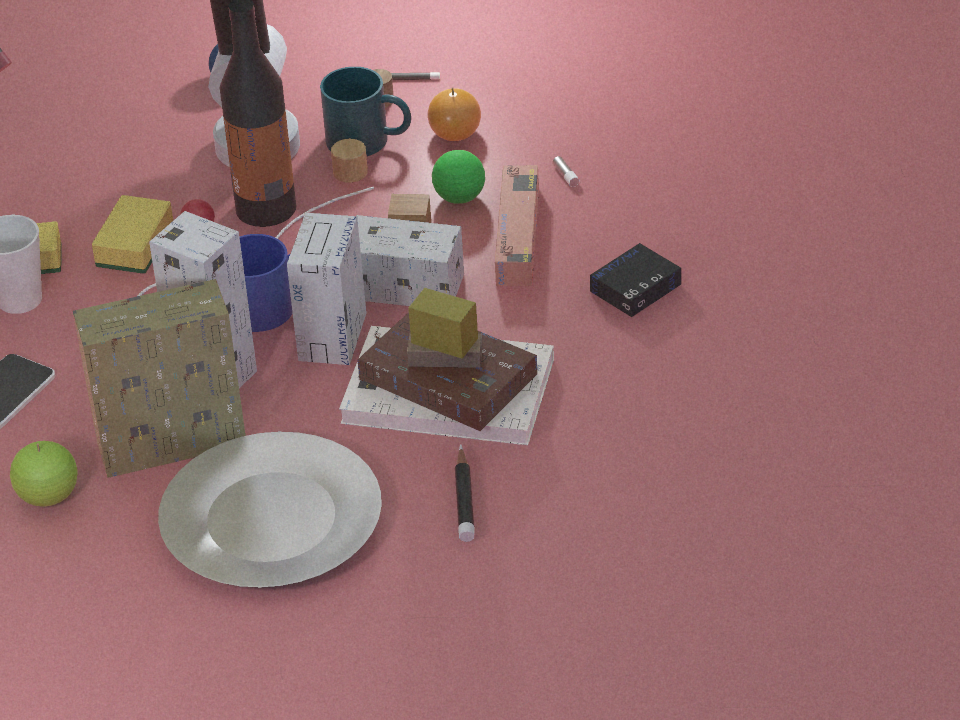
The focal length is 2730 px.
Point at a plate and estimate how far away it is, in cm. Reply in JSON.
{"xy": [269, 509], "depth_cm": 299.5}
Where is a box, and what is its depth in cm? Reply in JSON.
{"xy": [160, 376], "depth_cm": 298.1}
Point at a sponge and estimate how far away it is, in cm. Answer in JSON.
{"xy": [131, 233], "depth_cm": 332.7}
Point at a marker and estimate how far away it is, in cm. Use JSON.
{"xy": [464, 498], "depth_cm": 297.4}
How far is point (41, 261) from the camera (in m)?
3.32
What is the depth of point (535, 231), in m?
3.34
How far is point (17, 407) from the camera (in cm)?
313.7
